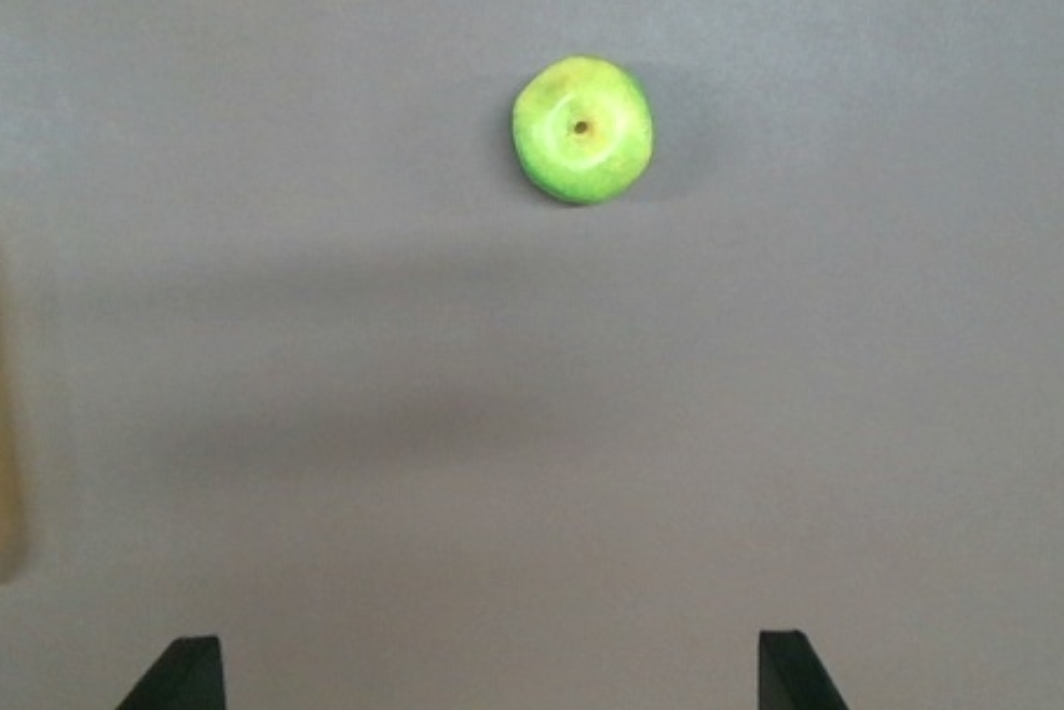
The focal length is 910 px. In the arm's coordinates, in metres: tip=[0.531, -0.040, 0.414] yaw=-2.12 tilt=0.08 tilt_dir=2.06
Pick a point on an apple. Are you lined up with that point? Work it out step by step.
Apple: at (584, 139)
Spot straight below the gripper: (555, 291)
Offset right in the picture ≈ 0.018 m
Offset up in the picture ≈ 0.093 m
Picture right, in the arm's axes = (cos(yaw), sin(yaw)) = (cos(-2.12), sin(-2.12)) = (-0.522, -0.853)
Picture up, in the arm's axes = (-sin(yaw), cos(yaw)) = (0.853, -0.522)
Move = offset right × picture right + offset up × picture up = 0.018 × (-0.522, -0.853) + 0.093 × (0.853, -0.522) = (0.070, -0.064) m
New position = tip + move = (0.531, -0.040) + (0.070, -0.064) = (0.601, -0.104) m
Length of the move = √(0.070² + (-0.064)²) = 0.095 m
Lined up (within 0.02 m)? 0.095 ≥ 0.02, so no
